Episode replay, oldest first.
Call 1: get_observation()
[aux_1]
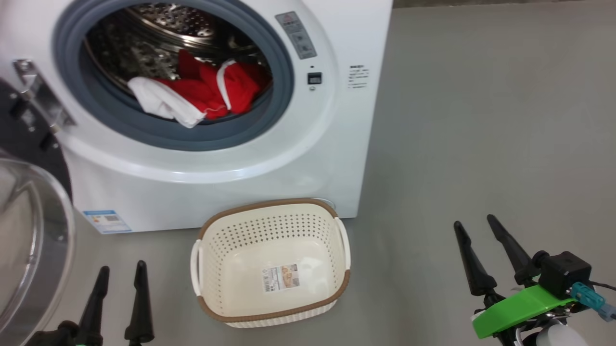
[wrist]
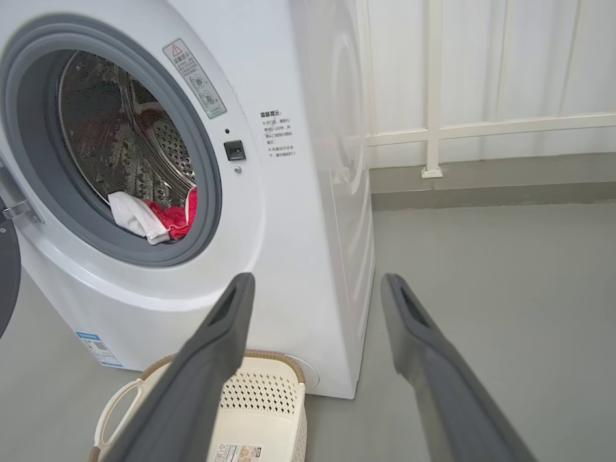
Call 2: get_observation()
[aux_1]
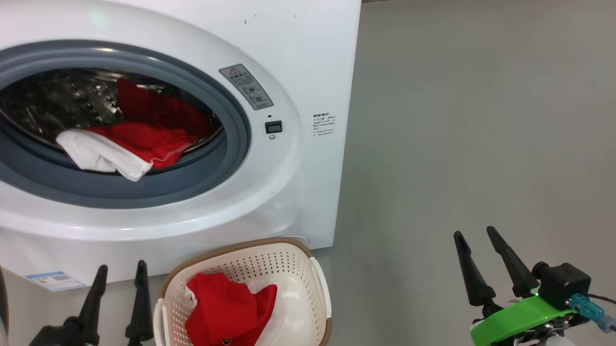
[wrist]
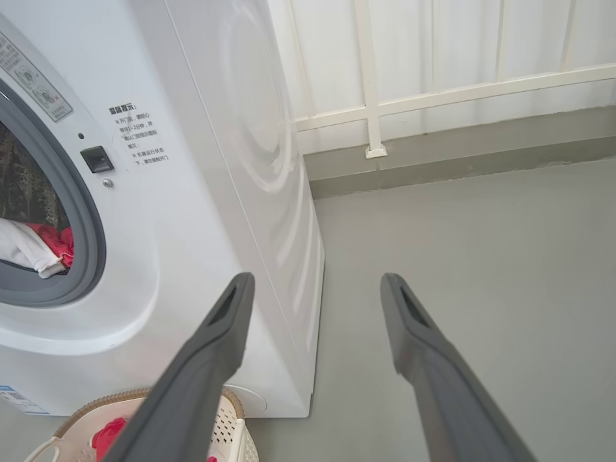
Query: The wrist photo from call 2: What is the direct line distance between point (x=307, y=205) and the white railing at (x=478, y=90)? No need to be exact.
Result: 692 mm.
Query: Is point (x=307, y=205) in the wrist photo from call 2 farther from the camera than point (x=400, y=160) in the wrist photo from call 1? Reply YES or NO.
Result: NO.
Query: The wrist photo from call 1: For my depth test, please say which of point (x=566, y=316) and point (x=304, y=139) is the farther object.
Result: Point (x=566, y=316).
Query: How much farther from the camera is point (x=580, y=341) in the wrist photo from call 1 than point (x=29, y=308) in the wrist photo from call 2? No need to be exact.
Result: 141 mm.
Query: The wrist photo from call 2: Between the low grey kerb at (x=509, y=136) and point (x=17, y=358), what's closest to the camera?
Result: Point (x=17, y=358).
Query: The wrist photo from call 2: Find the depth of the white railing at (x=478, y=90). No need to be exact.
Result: 947 mm.
